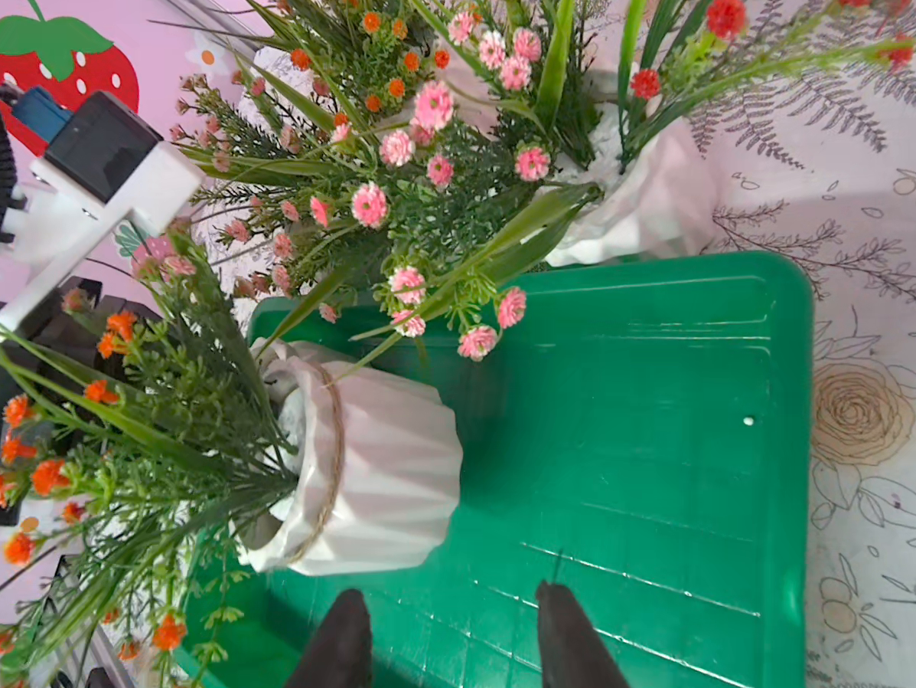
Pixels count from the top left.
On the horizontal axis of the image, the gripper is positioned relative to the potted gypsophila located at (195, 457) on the right.
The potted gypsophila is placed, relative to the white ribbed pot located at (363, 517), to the left in this shot.
